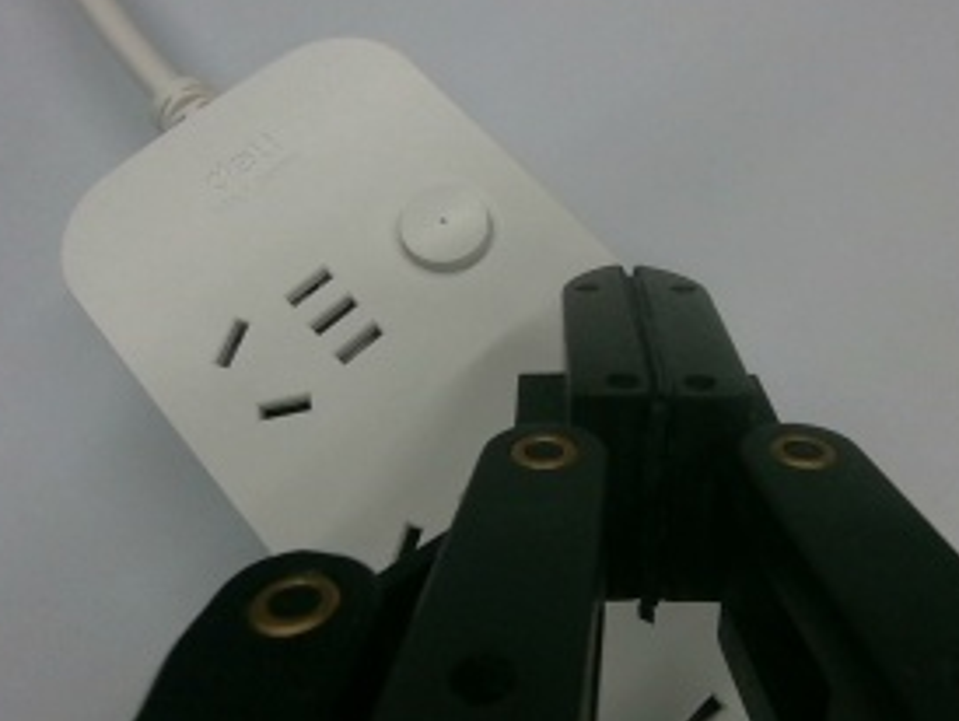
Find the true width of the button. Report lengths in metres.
0.014 meters
